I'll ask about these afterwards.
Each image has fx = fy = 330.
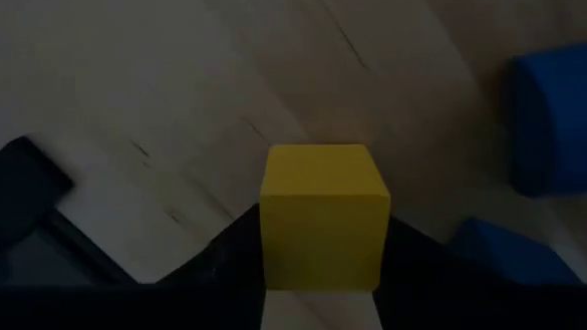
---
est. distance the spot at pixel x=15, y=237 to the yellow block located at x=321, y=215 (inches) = 5
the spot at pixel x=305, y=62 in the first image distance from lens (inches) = 4
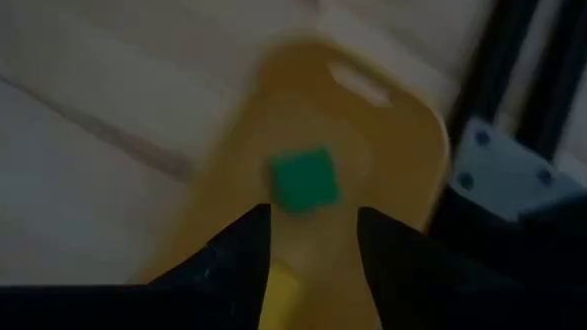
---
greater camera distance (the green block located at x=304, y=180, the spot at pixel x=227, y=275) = green block located at x=304, y=180
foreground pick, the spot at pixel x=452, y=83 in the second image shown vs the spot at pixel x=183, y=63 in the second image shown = spot at pixel x=183, y=63 in the second image shown
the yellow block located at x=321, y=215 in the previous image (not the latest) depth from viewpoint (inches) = 3
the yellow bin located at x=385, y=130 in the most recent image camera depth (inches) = 7
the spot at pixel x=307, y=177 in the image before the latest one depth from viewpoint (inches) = 3
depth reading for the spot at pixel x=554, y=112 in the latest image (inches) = 9
